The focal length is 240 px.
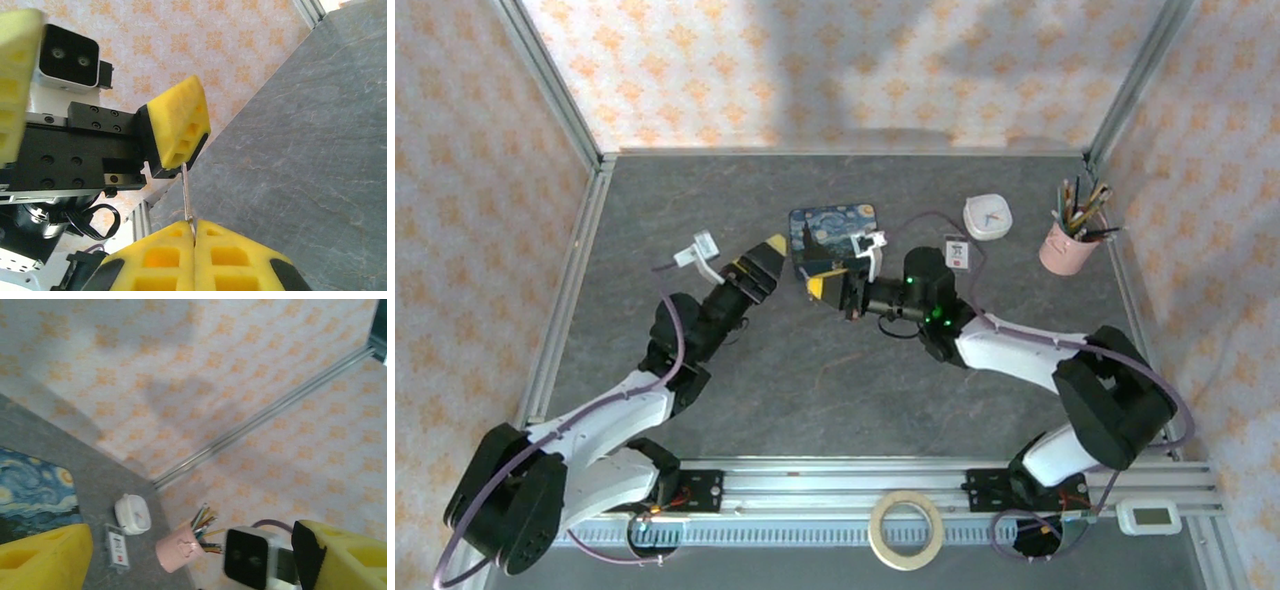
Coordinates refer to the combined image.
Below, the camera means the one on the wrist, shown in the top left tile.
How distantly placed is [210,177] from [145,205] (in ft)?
0.847

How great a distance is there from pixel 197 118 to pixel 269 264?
101 mm

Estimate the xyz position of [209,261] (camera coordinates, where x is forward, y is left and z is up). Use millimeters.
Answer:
(63, -3, -32)

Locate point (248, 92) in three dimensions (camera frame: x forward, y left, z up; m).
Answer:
(0.693, -0.155, 0.149)

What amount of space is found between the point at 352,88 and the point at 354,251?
0.260m

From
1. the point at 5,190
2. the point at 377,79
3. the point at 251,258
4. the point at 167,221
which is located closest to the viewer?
the point at 251,258

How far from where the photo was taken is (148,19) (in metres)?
0.566

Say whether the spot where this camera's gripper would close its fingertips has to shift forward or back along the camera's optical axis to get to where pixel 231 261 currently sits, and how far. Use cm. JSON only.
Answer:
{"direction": "back", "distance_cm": 2.1}

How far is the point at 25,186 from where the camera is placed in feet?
0.394

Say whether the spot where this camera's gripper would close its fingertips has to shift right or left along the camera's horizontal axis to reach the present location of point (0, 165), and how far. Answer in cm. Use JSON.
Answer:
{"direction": "left", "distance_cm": 8.7}

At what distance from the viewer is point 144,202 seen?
692 mm

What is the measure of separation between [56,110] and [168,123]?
0.092 metres

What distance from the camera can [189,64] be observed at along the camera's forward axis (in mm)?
623

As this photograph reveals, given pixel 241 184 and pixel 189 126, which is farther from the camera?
pixel 241 184

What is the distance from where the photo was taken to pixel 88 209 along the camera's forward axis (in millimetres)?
185

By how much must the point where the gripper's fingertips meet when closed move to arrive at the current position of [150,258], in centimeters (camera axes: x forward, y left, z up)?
(-2.3, 1.4, 0.1)

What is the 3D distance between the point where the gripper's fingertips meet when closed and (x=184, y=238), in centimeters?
1.9

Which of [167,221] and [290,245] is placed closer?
[290,245]

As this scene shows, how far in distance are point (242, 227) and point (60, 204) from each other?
27.3 centimetres

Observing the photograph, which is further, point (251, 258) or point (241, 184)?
point (241, 184)

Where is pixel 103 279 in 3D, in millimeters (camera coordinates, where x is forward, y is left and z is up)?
(55, 22, -32)

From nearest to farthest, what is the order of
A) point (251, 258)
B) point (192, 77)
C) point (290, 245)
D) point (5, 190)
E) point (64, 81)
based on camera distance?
point (251, 258), point (5, 190), point (192, 77), point (64, 81), point (290, 245)

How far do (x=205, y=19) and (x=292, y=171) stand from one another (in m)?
0.449

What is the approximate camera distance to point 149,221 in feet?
1.964

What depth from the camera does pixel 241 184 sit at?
0.431 metres

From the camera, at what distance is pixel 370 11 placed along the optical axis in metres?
0.477

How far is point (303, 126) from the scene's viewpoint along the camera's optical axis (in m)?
0.408
